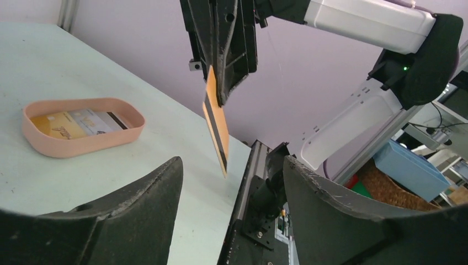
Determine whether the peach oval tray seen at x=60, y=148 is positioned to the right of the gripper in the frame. nope
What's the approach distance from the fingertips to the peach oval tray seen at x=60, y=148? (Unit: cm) 12.4cm
